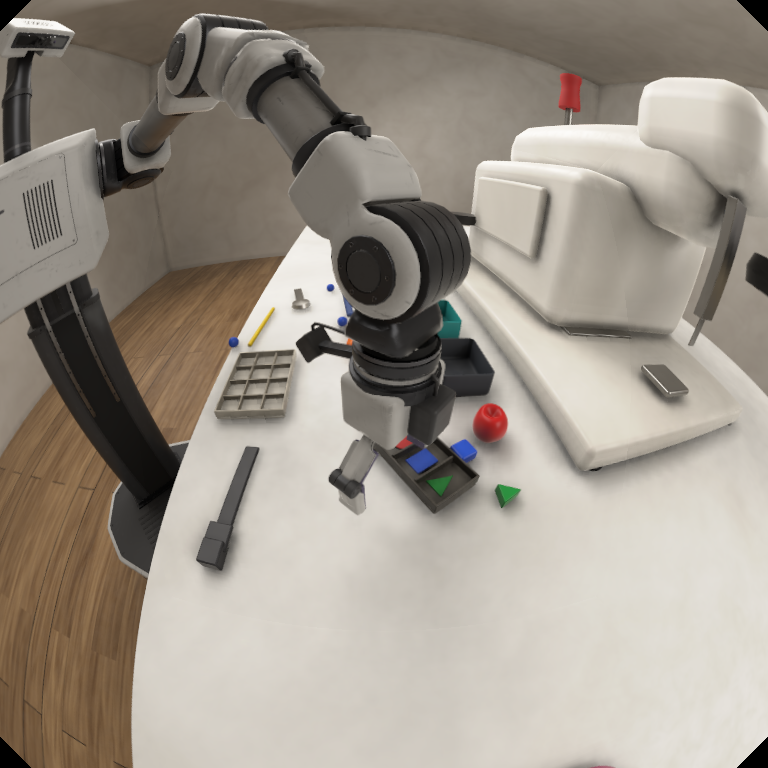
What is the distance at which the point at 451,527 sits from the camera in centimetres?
31.5

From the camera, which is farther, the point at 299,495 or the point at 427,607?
the point at 299,495

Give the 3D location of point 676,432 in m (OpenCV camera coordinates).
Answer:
(0.489, 0.081, 0.359)

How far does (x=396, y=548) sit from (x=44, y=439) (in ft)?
8.078

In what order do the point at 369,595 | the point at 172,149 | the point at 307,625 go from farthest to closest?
the point at 172,149, the point at 369,595, the point at 307,625

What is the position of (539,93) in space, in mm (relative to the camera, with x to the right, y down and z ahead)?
(2109, -3940, 2571)

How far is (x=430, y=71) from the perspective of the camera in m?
2.453

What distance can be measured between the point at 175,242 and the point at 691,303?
21.428 feet

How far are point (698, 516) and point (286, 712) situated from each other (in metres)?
0.585

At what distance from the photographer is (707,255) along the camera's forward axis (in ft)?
5.960

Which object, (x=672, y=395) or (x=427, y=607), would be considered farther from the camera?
(x=672, y=395)

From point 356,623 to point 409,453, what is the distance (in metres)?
0.215

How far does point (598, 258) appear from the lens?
0.474m

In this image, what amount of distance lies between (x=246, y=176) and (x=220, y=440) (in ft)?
13.487

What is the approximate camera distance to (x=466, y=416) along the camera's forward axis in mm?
453

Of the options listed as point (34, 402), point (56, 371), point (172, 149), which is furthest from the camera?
point (172, 149)

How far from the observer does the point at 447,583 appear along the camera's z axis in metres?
0.264

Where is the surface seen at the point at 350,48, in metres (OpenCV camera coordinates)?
(-0.399, -3.996, 2.182)

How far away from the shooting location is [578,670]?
17.0 cm

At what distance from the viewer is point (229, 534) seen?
0.920 feet

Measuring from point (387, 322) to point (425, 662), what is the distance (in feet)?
0.938

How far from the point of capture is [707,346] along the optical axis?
0.748m

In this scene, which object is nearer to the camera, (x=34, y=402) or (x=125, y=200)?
(x=34, y=402)
